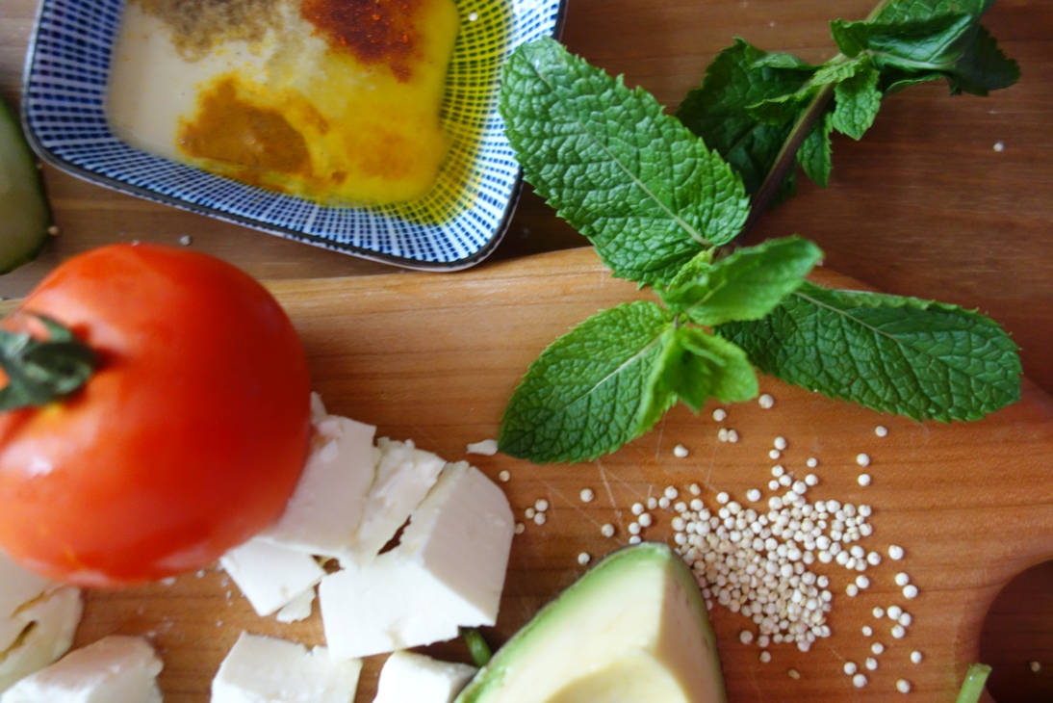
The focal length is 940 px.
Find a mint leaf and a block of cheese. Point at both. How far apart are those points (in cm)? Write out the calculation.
Mint leaf: pixel (886, 353), depth ~ 15.8 cm
Block of cheese: pixel (425, 573), depth ~ 15.6 cm
Offset across the image ~ 8.5 cm
Depth offset = 15.8 - 15.6 = 0.2 cm
Straight-line distance = sqrt(offset across the image**2 + depth offset**2) = sqrt(8.5**2 + 0.2**2) = 8.5 cm
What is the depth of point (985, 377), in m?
0.15
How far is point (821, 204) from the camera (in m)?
0.18
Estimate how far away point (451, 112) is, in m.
0.18
